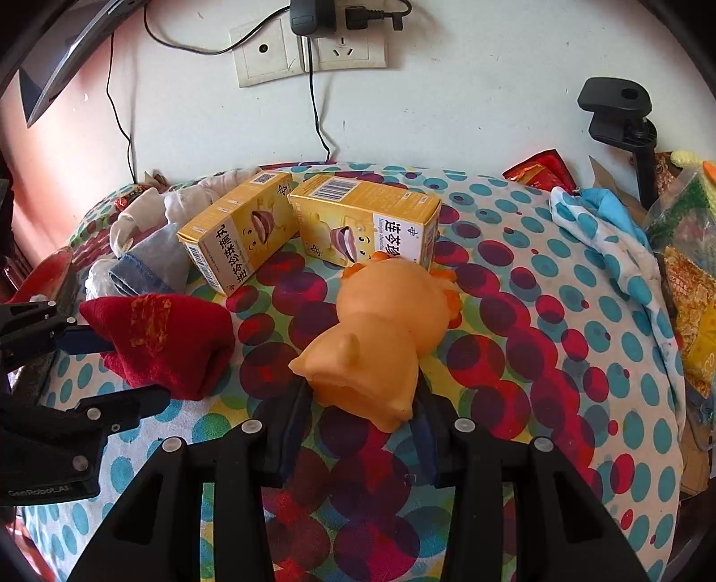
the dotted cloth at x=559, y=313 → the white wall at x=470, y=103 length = 21.4 centimeters.
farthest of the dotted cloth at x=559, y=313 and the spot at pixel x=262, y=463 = The dotted cloth at x=559, y=313.
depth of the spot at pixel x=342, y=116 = 24.4 centimeters.
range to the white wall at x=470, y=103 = 20.2 centimeters.
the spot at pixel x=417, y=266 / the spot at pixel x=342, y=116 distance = 23.0 centimeters.
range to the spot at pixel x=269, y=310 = 15.9 centimeters.
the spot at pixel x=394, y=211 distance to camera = 12.8 centimeters.
